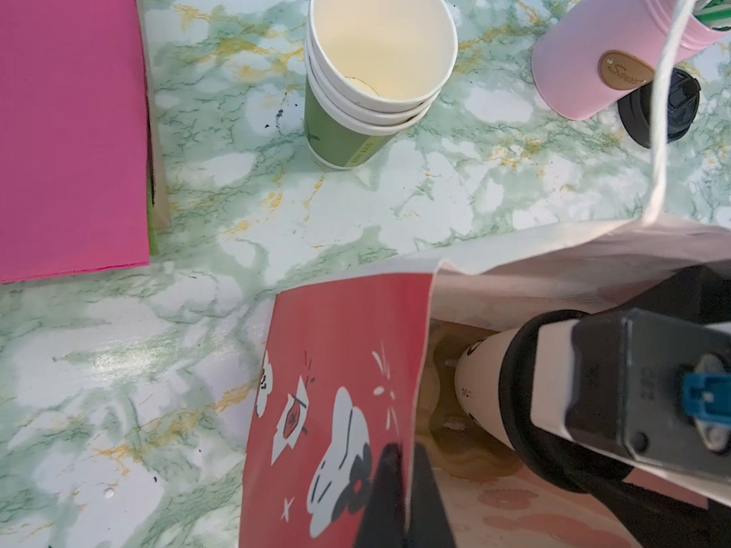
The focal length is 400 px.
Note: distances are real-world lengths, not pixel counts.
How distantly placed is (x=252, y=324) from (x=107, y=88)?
7.07 inches

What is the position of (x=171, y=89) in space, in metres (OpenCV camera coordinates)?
(-0.155, -0.140, 0.322)

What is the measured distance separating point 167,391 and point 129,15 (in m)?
0.246

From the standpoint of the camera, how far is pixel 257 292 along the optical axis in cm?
32.6

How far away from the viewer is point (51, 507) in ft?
0.913

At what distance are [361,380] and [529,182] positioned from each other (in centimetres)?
36.8

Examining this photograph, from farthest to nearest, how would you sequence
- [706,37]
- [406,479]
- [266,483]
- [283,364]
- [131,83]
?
[706,37] → [131,83] → [283,364] → [266,483] → [406,479]

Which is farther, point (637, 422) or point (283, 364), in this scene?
point (283, 364)

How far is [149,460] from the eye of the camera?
29.5 cm

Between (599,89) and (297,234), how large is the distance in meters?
0.330

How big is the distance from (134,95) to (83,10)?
61mm

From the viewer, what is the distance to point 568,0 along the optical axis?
46.1cm

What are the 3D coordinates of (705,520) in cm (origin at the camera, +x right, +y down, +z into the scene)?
(11.9, 8.1, 13.9)

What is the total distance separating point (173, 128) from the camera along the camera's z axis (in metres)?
0.320

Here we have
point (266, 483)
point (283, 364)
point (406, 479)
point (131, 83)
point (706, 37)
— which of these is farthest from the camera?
point (706, 37)

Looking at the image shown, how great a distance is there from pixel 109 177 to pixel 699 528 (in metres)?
0.327

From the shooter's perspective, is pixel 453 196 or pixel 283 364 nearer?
pixel 283 364

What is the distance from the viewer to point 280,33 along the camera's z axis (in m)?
0.353

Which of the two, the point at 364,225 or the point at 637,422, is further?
the point at 364,225

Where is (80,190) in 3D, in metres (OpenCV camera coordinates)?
(-0.168, -0.047, 0.246)

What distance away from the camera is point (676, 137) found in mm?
454

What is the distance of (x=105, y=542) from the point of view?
0.284 m

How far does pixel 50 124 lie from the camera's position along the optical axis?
9.89 inches
